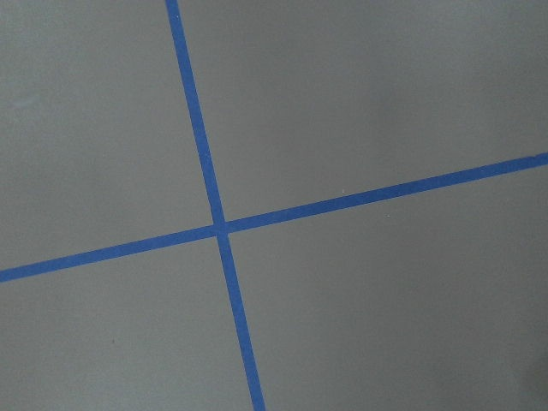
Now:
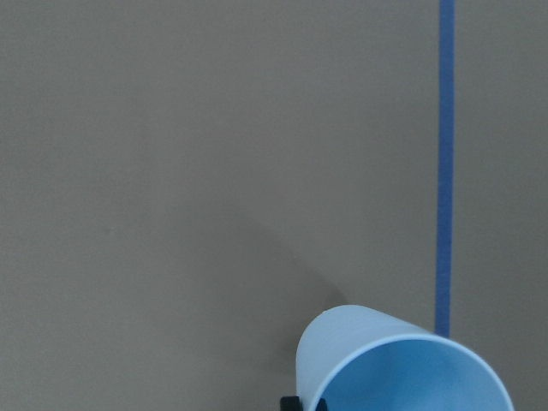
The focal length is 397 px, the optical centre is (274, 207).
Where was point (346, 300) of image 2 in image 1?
out of view
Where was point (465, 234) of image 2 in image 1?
out of view
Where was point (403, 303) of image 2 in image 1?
out of view
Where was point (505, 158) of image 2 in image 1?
out of view
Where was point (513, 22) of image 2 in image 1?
out of view
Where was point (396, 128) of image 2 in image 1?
out of view
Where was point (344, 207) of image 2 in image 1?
out of view
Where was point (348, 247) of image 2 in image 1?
out of view
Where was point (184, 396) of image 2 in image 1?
out of view
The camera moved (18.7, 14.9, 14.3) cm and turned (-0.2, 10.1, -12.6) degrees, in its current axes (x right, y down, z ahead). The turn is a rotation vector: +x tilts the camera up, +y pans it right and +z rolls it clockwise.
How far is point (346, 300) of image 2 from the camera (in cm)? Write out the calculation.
Same point in image 1: out of view, so can't triangulate
Depth: about 23.9 cm
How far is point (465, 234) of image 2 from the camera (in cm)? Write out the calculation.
Same point in image 1: out of view, so can't triangulate
Depth: about 24.9 cm
